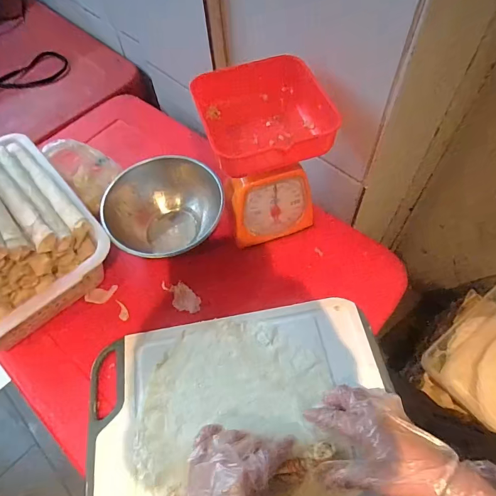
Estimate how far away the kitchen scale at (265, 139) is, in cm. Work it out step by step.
Opposite edges: (250, 61), (302, 230)
True size: about 24.8 cm
Size in the image = sqrt((302 - 250)^2 + (230 - 61)^2) = 177 px
Focal length: about 370 px
Depth = focal length * true size / size in the image = 370 * 24.8 / 177 = 51.8 cm
